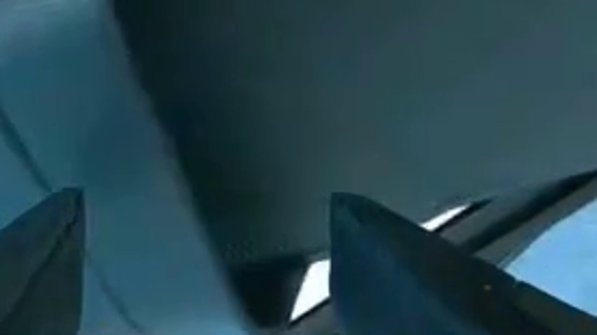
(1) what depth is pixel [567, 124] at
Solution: approximately 18.9cm
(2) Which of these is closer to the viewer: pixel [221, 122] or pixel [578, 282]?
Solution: pixel [221, 122]
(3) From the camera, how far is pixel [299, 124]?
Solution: approximately 17.1cm
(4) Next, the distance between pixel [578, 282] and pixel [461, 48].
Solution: approximately 11.2cm
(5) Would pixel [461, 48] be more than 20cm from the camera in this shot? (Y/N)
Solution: N
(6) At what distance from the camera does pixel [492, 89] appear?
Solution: approximately 17.9cm
